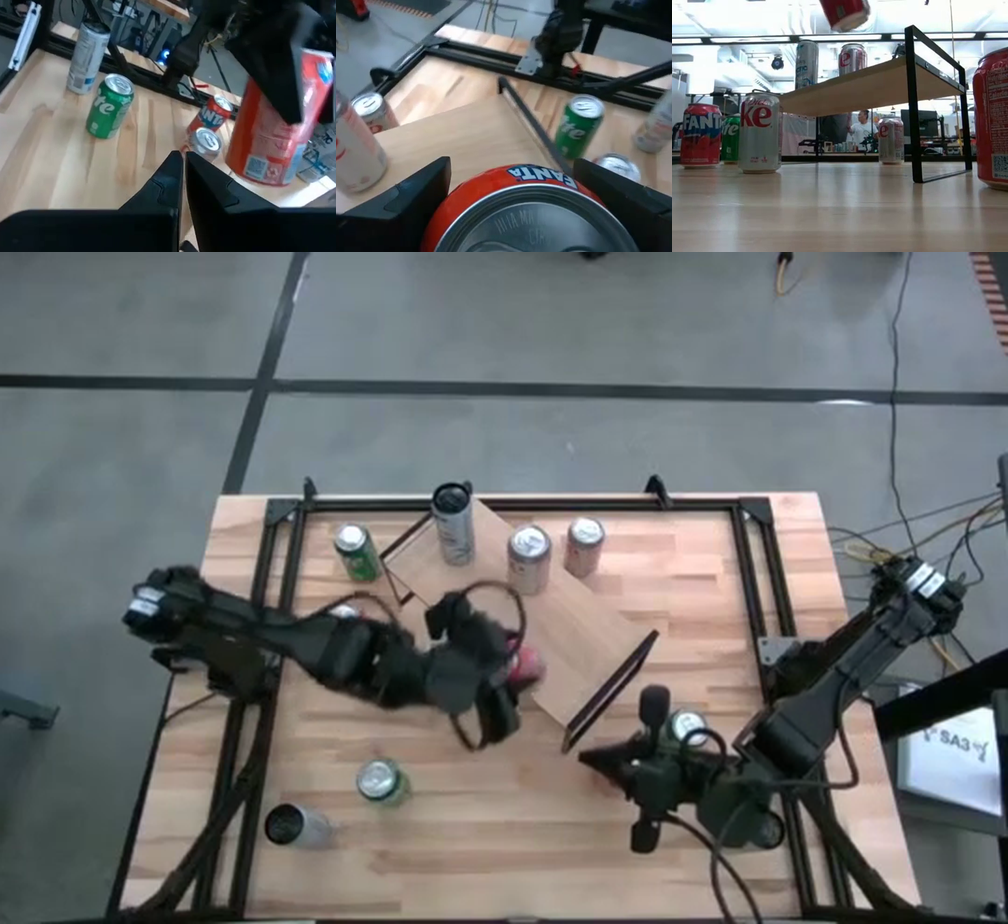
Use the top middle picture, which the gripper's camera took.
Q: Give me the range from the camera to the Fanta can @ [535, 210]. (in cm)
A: ~5.5 centimetres
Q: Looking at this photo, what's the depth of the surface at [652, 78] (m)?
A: ~0.479 metres
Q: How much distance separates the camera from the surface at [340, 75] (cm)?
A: ~193.4 centimetres
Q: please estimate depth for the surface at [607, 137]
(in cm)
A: ~49.6 centimetres
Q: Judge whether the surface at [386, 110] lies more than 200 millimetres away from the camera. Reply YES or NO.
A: YES
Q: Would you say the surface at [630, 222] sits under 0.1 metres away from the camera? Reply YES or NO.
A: YES
